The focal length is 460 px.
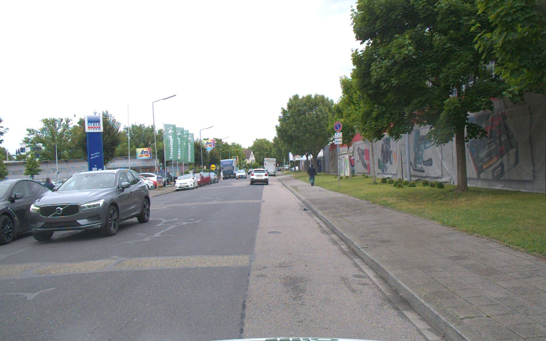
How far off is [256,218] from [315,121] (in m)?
44.2

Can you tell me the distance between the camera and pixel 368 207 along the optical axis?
1486 centimetres

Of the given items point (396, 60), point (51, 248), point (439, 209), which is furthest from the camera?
point (396, 60)

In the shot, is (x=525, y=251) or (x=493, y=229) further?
(x=493, y=229)

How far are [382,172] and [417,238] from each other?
28082 millimetres

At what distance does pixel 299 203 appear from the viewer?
20.8m

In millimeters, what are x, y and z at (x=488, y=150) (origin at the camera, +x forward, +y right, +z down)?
(18625, 8568, -685)

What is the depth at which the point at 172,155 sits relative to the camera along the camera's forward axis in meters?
52.1

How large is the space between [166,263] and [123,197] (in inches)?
202

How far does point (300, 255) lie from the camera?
8.11 metres

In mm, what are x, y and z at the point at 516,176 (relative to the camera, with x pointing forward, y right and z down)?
(16808, 8739, 311)

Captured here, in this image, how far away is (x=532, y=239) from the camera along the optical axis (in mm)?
7289

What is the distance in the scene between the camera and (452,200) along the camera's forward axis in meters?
14.3

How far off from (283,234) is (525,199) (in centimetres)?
707

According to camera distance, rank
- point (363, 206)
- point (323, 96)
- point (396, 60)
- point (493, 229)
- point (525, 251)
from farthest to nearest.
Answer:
point (323, 96), point (363, 206), point (396, 60), point (493, 229), point (525, 251)

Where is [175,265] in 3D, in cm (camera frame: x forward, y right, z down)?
(742, -165, 150)

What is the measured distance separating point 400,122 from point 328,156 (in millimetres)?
52129

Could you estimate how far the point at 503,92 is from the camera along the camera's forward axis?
13084 millimetres

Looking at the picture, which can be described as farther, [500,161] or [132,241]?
[500,161]

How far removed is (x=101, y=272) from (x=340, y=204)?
36.8 ft

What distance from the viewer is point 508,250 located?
6.99 metres

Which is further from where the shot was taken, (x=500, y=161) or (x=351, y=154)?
(x=351, y=154)

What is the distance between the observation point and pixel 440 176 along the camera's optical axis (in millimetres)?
23872
